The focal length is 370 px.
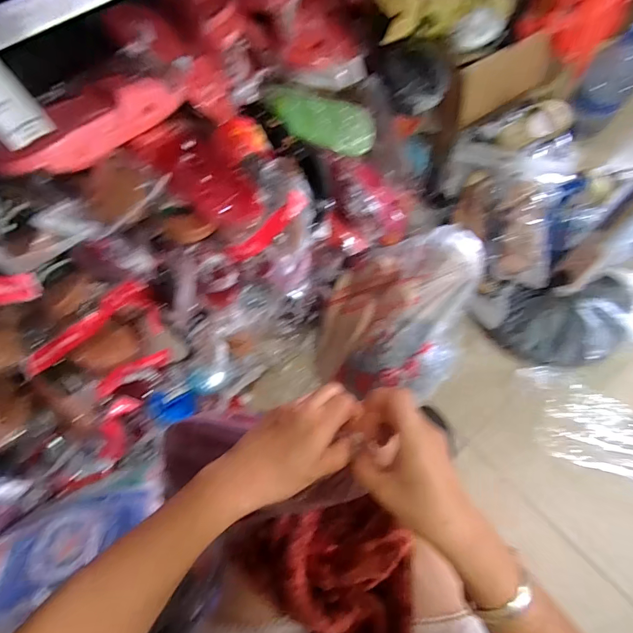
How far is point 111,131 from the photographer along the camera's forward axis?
1.910ft

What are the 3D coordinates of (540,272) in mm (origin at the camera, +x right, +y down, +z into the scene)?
(545, -106, 875)

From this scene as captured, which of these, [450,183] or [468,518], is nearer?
[468,518]

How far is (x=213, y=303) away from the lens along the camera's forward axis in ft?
2.335

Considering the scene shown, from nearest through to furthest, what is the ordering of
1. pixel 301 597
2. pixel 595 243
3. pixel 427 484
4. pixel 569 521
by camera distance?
pixel 427 484
pixel 301 597
pixel 595 243
pixel 569 521

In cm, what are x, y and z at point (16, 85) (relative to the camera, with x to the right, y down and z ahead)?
(-30.0, -23.2, 38.9)

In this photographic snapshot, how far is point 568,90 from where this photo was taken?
119.9 cm

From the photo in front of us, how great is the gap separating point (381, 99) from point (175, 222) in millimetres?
571

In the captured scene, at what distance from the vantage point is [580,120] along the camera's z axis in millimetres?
1220

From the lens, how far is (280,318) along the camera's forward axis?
0.853 metres

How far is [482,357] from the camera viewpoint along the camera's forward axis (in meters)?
0.940

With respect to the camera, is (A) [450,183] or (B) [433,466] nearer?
(B) [433,466]

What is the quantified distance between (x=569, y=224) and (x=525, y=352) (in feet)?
1.059

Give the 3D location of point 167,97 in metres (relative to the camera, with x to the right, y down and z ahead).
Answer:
(-0.246, -0.364, 0.634)

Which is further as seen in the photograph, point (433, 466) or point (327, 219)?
point (327, 219)

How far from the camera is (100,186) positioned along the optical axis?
595 millimetres

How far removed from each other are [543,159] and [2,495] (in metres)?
1.298

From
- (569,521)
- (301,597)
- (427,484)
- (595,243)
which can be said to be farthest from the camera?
(569,521)

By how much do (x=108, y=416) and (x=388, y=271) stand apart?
61.0 centimetres

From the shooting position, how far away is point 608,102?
1160 mm

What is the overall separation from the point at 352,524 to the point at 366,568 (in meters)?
0.057

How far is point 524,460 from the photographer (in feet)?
2.774

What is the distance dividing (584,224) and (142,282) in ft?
3.062
